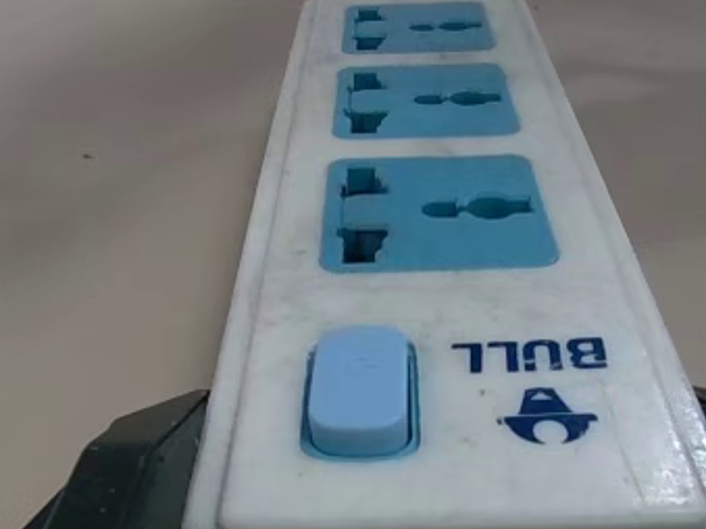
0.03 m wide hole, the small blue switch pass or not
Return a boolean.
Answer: true
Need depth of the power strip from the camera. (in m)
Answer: 0.086 m
